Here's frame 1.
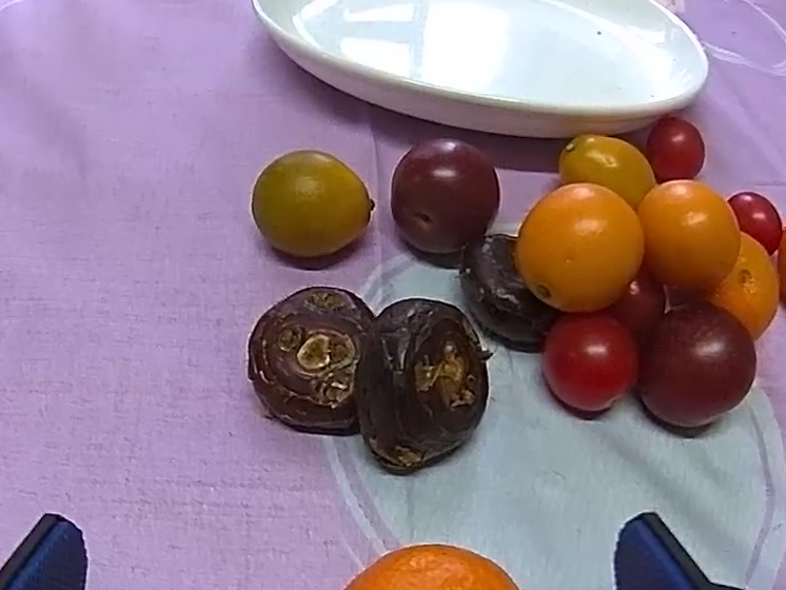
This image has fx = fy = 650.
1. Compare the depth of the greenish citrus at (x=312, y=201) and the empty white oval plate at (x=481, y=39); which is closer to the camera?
greenish citrus
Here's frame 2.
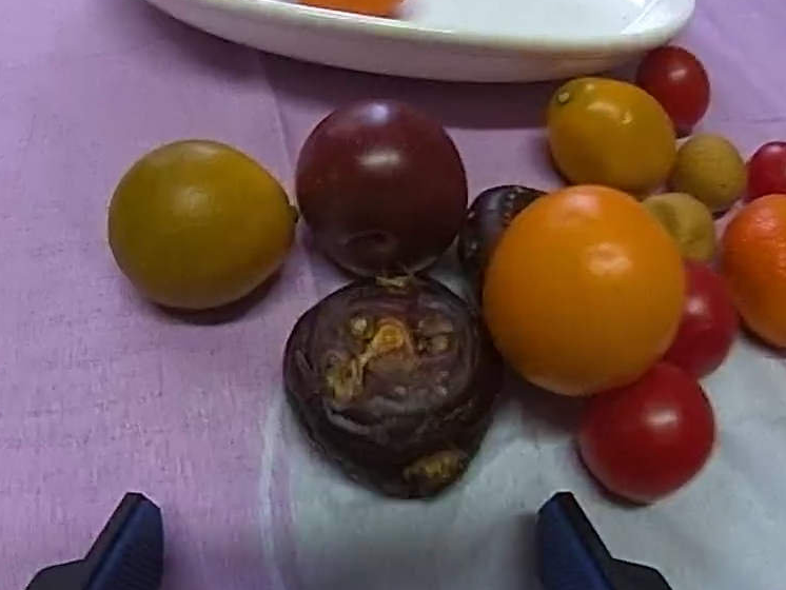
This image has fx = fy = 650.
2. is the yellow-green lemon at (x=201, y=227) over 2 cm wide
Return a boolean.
true
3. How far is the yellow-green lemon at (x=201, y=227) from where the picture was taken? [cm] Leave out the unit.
13.0
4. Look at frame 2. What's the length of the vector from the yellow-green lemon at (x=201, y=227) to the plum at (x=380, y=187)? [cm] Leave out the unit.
3.9
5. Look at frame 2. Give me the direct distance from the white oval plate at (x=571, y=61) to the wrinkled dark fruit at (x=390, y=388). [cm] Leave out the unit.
12.3
